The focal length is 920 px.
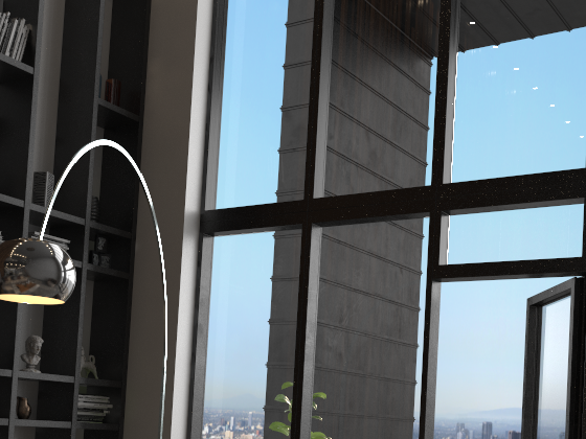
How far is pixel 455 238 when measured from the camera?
536 centimetres

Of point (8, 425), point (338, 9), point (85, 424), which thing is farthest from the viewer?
point (338, 9)

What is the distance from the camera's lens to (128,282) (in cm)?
624

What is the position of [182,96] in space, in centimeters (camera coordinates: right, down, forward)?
(-75, -81, 637)

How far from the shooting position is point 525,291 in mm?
22978

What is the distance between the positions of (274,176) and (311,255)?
684 mm

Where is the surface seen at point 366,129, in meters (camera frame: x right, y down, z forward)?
(0.45, -0.54, 5.85)

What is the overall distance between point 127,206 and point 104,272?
562 mm

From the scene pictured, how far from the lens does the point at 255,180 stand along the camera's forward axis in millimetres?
6224

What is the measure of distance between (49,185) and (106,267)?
0.69 metres

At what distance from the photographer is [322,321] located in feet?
18.7

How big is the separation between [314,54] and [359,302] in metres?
1.61

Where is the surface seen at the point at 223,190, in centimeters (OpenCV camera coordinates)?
(-48, -19, 635)

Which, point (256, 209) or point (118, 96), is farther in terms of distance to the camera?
point (118, 96)

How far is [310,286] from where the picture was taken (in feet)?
18.7

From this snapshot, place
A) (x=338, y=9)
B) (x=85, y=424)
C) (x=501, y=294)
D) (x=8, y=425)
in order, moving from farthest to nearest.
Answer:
(x=501, y=294)
(x=338, y=9)
(x=85, y=424)
(x=8, y=425)

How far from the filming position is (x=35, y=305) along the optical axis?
5.94 metres

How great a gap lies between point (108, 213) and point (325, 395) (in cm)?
208

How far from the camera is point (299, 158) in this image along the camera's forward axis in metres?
6.07

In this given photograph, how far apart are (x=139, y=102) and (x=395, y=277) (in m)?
2.26

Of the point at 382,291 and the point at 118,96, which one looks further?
the point at 118,96

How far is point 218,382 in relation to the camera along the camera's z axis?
19.8 feet

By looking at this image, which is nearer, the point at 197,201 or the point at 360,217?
the point at 360,217
